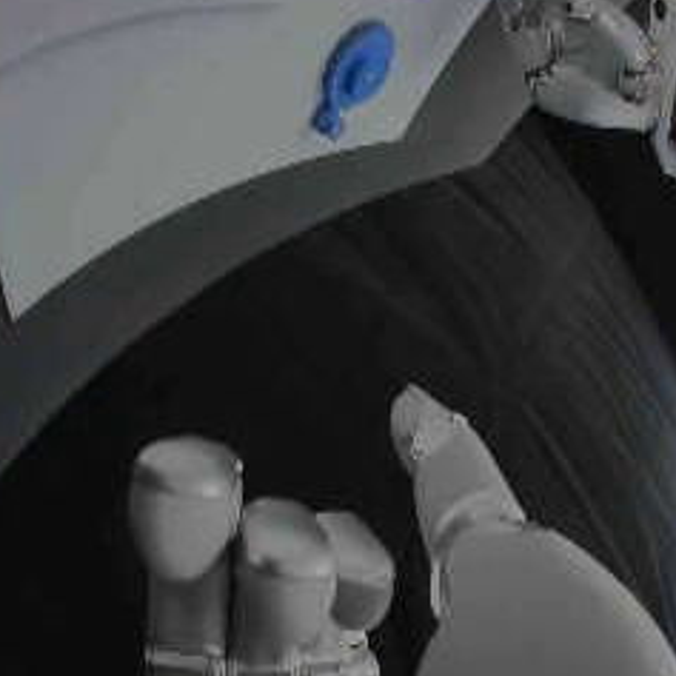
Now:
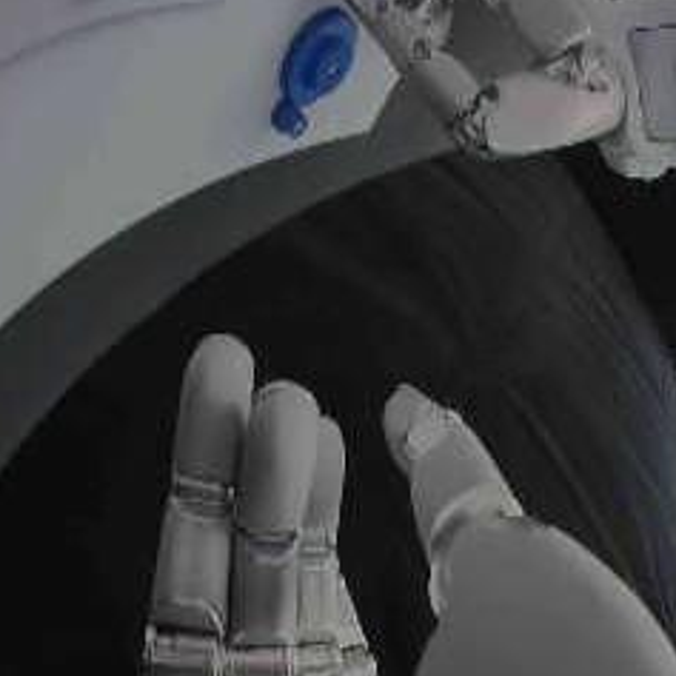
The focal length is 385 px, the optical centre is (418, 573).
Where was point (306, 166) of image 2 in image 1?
[342, 168]
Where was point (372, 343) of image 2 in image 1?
[393, 353]
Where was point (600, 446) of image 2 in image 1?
[613, 466]
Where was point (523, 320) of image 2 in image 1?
[539, 339]
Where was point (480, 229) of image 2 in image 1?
[499, 249]
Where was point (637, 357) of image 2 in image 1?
[651, 380]
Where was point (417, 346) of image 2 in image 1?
[437, 359]
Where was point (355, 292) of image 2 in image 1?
[377, 303]
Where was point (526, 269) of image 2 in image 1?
[542, 290]
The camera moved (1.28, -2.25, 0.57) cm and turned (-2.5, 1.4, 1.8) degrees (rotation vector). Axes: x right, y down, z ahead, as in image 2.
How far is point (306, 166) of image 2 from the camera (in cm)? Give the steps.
In image 1: (342, 168)
Lens distortion: too large to triangulate
Estimated depth ≈ 27.3 cm
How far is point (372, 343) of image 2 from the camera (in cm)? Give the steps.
In image 1: (393, 353)
Lens distortion: too large to triangulate
Estimated depth ≈ 75.9 cm
